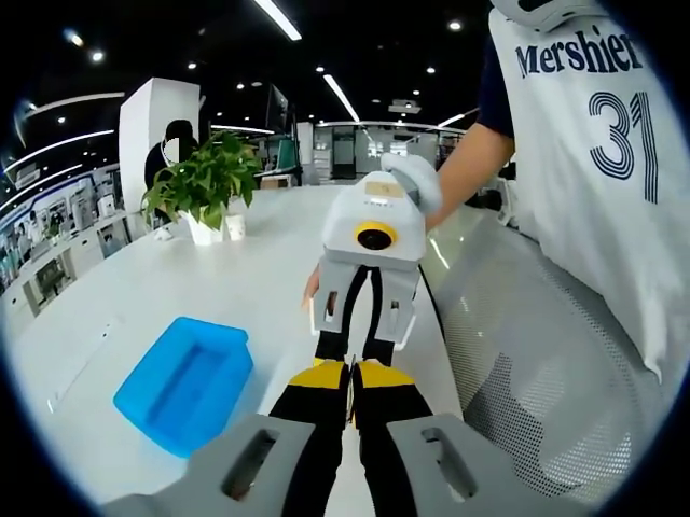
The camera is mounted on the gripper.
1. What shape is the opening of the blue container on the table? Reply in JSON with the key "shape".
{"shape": "rectangular"}
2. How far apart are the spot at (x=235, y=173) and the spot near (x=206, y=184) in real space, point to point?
About 108 millimetres.
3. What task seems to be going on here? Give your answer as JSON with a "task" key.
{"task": "using two grippers together, with their tips brought close to each other over a table"}
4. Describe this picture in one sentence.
In a large office-like room, a person in a white jersey holds a white gripper device over a white table, facing another gripper in the foreground, with a blue container and a green potted plant on the table.
